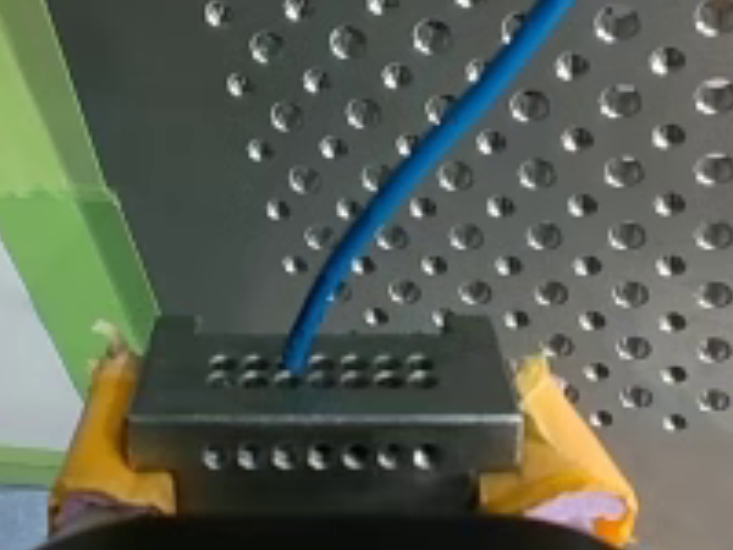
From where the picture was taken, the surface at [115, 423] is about 12.0 centimeters away.
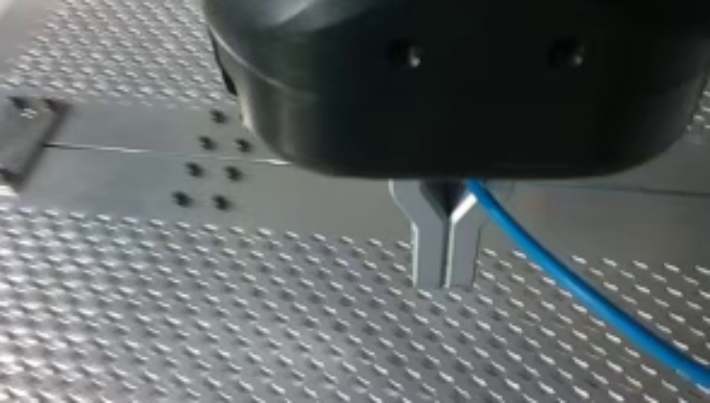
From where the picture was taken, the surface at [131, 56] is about 66.9 centimeters away.
